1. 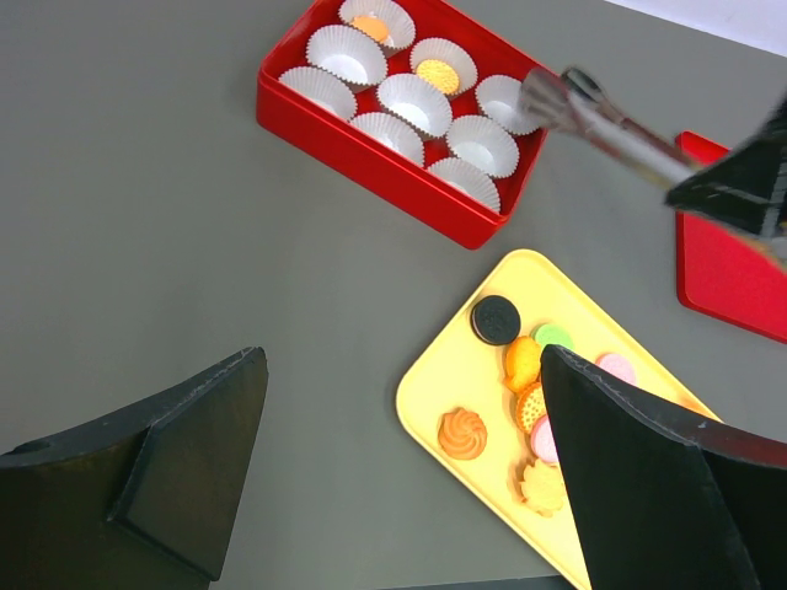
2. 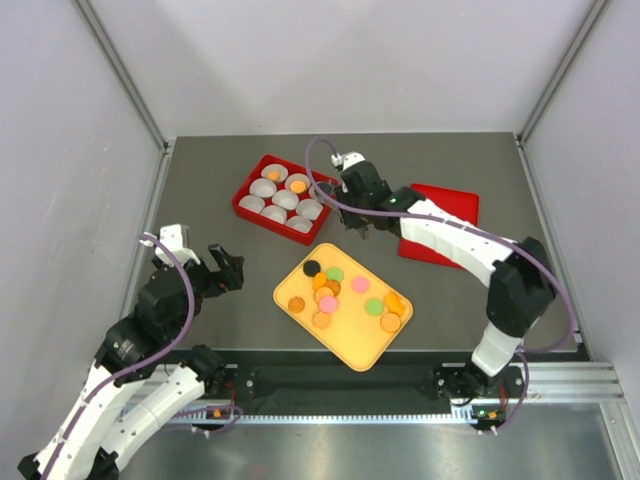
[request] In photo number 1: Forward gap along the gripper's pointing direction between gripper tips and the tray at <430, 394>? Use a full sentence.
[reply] Looking down the gripper's axis, the fingertips are behind the tray at <430, 394> by 4.5 in.
